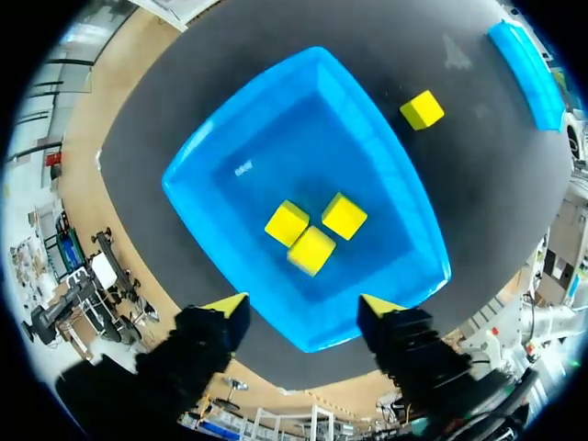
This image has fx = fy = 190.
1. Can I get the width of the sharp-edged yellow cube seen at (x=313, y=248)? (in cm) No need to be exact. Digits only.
3
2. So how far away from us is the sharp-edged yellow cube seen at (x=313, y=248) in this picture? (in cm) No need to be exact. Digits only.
17
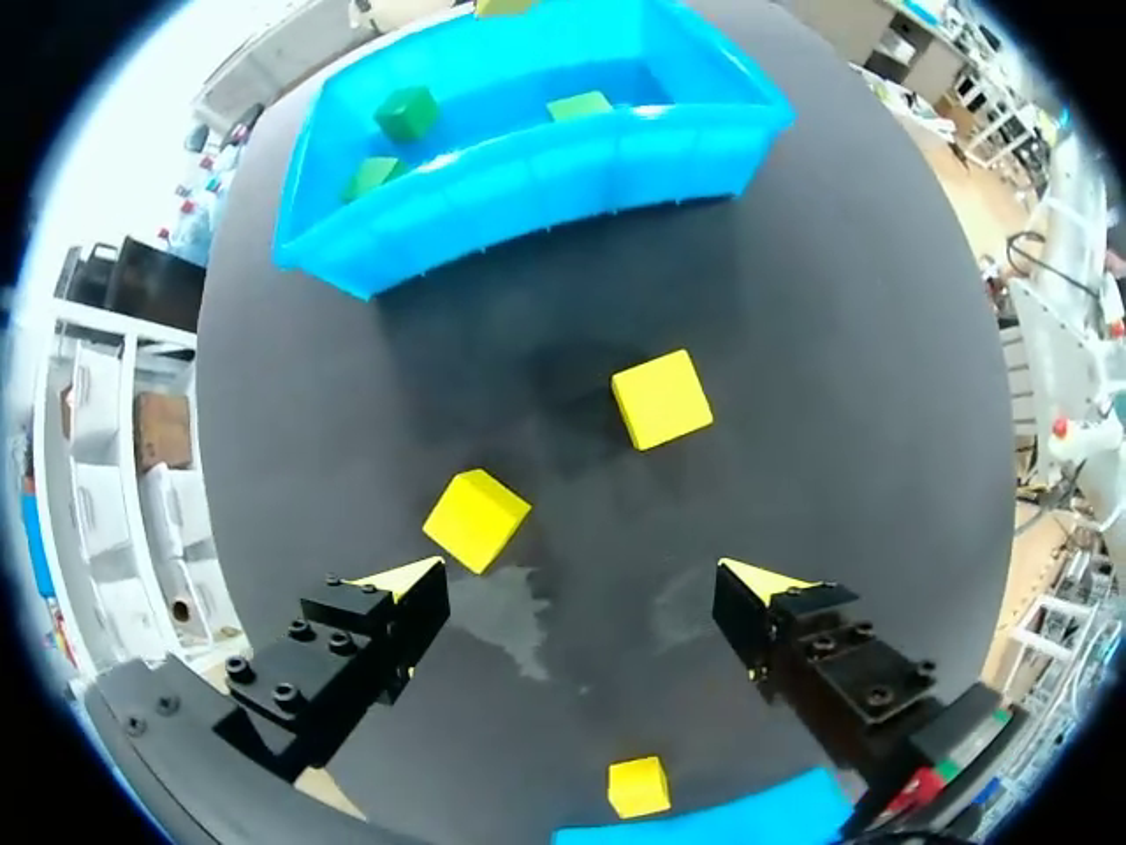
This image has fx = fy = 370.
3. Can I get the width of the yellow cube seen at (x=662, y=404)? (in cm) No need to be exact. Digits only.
3
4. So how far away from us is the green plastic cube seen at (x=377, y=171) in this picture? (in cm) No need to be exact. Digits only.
14
